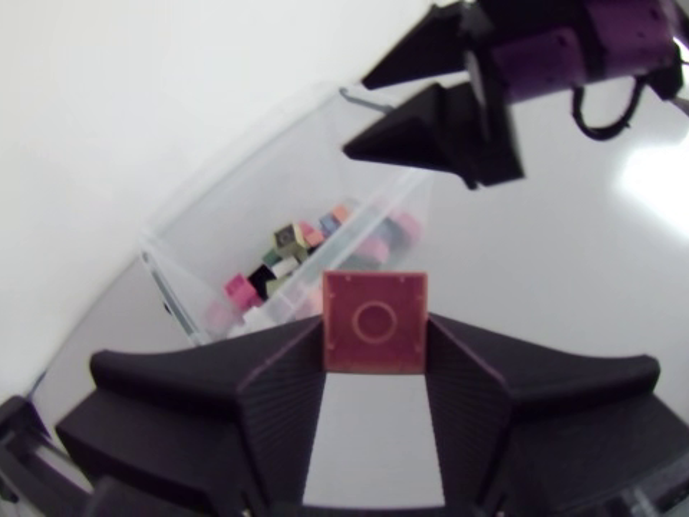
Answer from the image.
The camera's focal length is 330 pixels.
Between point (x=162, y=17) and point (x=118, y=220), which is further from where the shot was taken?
Point (x=118, y=220) is the more distant one.

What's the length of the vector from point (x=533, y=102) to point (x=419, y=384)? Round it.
Somewhere around 56 cm.

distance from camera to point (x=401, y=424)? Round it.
I'd say 30 cm.

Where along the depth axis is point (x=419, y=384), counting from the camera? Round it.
Around 32 cm.

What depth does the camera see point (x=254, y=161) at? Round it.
About 34 cm from the camera.

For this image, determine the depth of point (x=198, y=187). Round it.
Maybe 30 cm.

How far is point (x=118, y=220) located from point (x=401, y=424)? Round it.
Estimated: 53 cm.

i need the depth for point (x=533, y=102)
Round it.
About 51 cm.

